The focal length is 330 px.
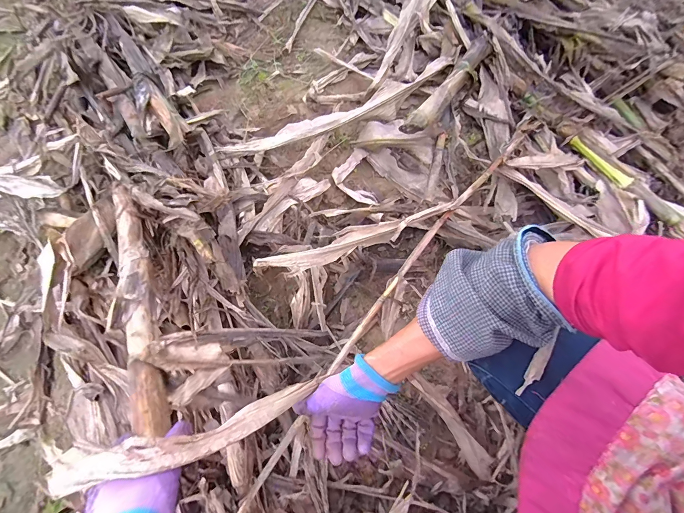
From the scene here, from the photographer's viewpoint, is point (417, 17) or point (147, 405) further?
point (417, 17)

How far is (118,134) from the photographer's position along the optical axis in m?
0.71

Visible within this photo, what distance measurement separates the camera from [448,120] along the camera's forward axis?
0.74m

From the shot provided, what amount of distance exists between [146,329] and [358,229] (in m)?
0.32

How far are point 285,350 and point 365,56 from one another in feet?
2.98

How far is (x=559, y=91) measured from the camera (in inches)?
32.43

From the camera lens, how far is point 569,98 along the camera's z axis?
32.39 inches

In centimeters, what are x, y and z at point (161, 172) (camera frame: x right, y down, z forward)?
(-34.3, -15.9, 63.2)

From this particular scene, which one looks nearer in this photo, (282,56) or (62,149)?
(62,149)

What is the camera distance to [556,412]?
1.132ft

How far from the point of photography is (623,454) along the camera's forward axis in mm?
321

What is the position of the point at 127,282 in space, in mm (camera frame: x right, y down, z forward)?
(-303, 37, 469)

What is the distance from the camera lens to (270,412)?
378 mm

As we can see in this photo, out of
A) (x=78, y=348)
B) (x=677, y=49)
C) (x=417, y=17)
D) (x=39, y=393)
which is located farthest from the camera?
(x=677, y=49)

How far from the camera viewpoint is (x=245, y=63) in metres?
0.93

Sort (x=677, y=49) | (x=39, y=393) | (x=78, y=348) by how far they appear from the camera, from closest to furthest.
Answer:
(x=78, y=348)
(x=39, y=393)
(x=677, y=49)

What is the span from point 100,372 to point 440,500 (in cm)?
58.5

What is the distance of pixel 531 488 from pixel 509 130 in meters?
0.73

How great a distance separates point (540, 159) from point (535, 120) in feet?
0.40

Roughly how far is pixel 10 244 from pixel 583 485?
4.298 feet

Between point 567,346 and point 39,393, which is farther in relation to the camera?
point 39,393

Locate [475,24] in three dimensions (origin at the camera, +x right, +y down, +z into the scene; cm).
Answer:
(36.3, -63.1, 90.4)

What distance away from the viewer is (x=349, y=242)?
1.701ft
